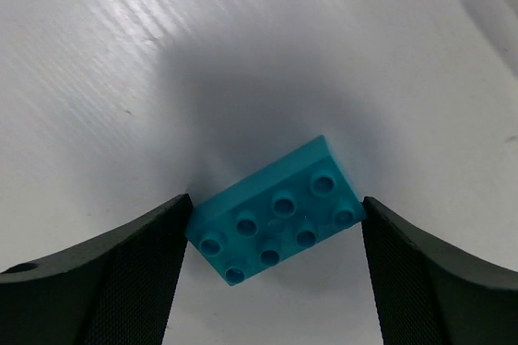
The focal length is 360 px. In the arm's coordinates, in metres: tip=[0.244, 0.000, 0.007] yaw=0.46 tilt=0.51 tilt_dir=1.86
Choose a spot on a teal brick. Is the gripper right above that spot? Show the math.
Teal brick: pixel (276, 221)
Where the gripper would land: (274, 202)
Error right in the picture ≈ 0.000 m
Error up in the picture ≈ 0.001 m
Picture right, in the arm's axes = (cos(yaw), sin(yaw)) = (cos(0.46), sin(0.46)) = (0.896, 0.444)
Picture up, in the arm's axes = (-sin(yaw), cos(yaw)) = (-0.444, 0.896)
Move = error right · picture right + error up · picture up = 0.000 · (0.896, 0.444) + 0.001 · (-0.444, 0.896) = (0.000, 0.001) m
Goal = tip + move = (0.244, 0.000) + (0.000, 0.001) = (0.244, 0.001) m
Length of the move = √(0.000² + 0.001²) = 0.001 m
Lined up (within 0.02 m)? 0.001 < 0.02, so yes
